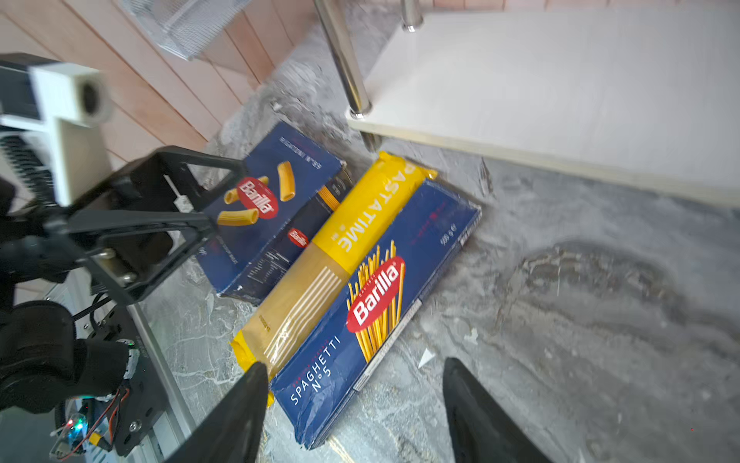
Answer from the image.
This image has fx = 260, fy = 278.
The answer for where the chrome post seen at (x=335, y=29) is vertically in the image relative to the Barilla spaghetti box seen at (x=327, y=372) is up.
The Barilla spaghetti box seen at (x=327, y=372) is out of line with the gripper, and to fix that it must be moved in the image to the right.
